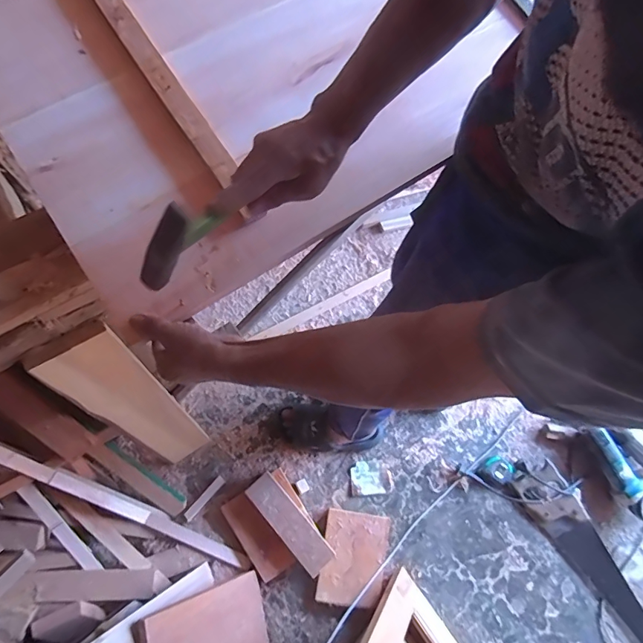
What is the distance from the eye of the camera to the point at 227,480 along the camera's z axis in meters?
1.120

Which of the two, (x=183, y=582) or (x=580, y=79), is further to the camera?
(x=183, y=582)

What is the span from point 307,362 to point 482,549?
978mm

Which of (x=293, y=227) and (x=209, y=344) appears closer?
(x=209, y=344)

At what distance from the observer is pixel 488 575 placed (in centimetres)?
108.2

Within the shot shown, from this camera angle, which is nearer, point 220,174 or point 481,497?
point 220,174

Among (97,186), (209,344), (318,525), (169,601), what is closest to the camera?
(209,344)

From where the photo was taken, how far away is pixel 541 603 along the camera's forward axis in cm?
107.0

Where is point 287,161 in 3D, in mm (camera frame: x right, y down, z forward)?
(-32, -150, 415)

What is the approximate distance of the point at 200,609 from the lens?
0.904 meters

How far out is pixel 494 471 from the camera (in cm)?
114.1

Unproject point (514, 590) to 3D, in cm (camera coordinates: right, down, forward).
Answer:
(47.5, 66.4, 107.8)

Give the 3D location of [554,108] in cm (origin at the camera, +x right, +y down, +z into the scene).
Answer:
(15.0, -13.7, 28.4)

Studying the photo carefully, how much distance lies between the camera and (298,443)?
3.759ft

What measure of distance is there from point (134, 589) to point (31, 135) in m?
0.947

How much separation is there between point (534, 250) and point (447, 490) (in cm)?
91.2

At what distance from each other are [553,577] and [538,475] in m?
0.242

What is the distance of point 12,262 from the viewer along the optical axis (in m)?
0.552

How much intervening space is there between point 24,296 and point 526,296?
559mm

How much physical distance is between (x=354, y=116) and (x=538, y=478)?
1073mm

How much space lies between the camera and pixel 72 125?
1.846 ft

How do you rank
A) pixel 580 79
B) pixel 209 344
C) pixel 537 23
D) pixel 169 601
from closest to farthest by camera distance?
pixel 580 79 < pixel 537 23 < pixel 209 344 < pixel 169 601

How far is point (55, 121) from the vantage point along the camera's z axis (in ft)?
1.834
